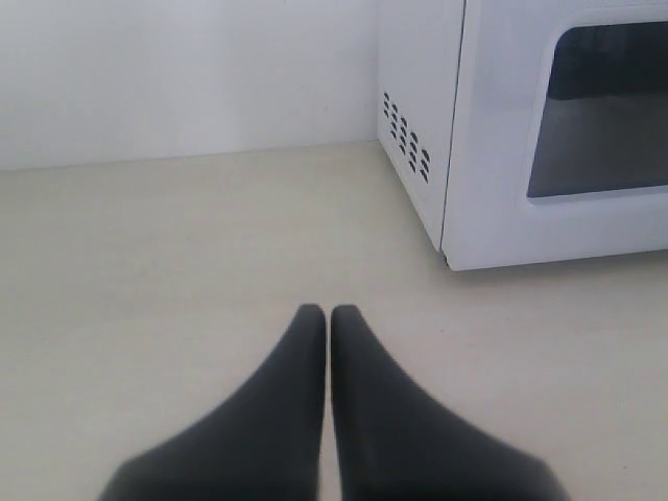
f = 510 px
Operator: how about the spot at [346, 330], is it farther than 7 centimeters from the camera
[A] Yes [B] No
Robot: A
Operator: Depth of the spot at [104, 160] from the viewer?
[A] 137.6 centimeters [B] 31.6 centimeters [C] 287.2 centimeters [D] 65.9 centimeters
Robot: D
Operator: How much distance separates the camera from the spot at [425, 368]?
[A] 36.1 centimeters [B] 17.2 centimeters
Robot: A
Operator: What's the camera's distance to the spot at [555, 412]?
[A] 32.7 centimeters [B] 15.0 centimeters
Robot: A
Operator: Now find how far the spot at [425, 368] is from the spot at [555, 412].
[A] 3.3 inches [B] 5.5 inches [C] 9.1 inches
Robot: A
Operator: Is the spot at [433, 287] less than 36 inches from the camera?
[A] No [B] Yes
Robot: B
